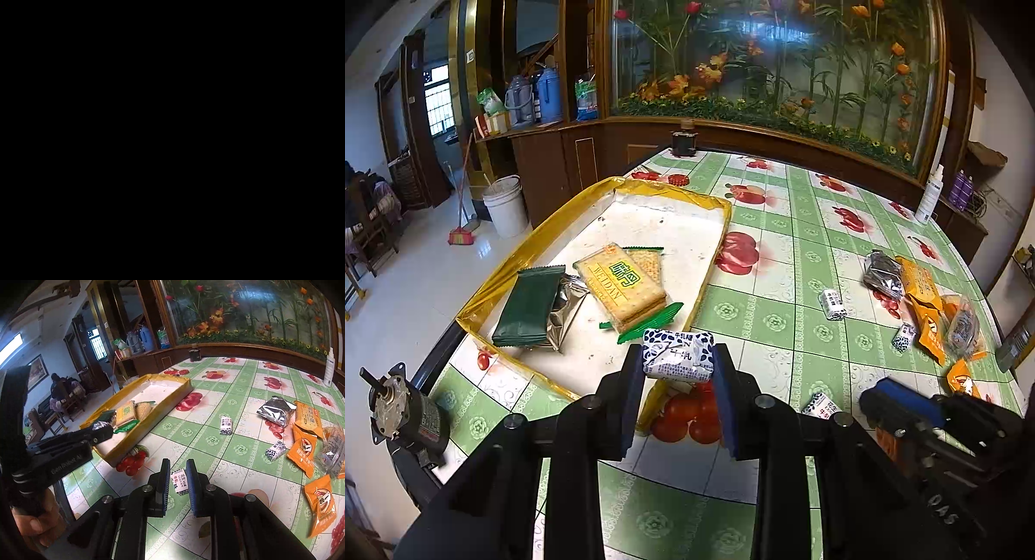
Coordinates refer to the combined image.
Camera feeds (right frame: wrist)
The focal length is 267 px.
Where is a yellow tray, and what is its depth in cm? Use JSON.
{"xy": [586, 203], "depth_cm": 33.2}
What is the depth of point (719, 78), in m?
0.992
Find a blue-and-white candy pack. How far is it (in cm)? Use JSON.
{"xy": [678, 354], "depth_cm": 11.6}
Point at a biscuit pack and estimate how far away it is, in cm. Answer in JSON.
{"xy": [621, 284], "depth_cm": 21.6}
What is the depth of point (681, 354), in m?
0.117
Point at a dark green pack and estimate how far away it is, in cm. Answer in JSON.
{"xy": [531, 306], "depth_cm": 19.4}
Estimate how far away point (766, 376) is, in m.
0.200
